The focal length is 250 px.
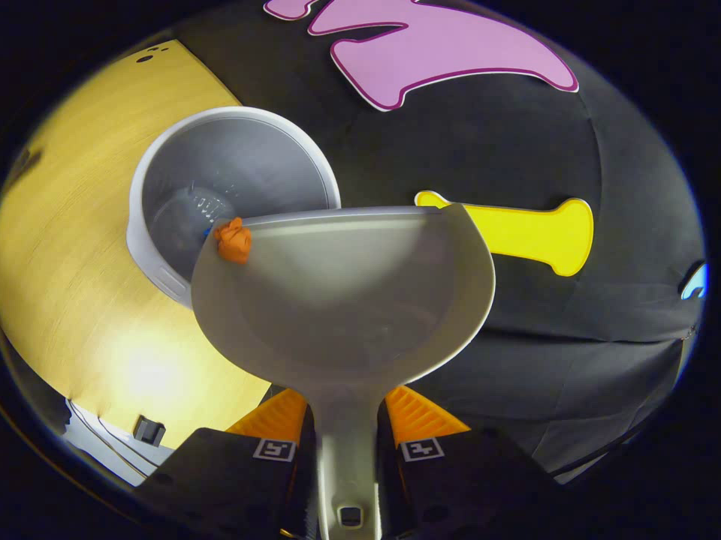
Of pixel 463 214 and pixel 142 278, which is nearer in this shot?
pixel 463 214

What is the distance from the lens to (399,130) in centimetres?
24.2

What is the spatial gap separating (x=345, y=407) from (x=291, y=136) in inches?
10.92

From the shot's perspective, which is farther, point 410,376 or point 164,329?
point 164,329

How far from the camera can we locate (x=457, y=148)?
8.97 inches

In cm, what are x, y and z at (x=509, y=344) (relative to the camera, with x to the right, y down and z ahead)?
(32.1, 17.7, 41.7)

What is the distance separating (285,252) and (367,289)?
0.07 meters

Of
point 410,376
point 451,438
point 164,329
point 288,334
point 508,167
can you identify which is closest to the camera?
point 451,438

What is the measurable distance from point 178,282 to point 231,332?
0.06 metres

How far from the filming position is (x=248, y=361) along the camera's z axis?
0.391 feet

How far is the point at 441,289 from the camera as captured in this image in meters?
0.17

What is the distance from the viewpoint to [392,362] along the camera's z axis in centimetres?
14.7

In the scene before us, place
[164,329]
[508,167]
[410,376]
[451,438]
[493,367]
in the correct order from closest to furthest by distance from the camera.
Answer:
[451,438]
[410,376]
[508,167]
[164,329]
[493,367]

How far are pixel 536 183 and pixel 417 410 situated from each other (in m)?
0.28

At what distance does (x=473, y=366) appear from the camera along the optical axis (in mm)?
492

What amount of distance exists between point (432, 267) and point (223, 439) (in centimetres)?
18.2

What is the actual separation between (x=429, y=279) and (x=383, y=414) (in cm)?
11.8

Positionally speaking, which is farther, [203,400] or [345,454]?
[203,400]

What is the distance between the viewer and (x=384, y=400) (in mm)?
105

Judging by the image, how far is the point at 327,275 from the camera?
0.18 metres

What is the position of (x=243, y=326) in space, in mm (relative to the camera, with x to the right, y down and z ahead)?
(-83, 46, 152)

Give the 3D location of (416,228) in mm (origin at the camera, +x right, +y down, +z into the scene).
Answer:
(46, -39, 192)

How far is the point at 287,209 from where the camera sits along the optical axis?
0.27 meters
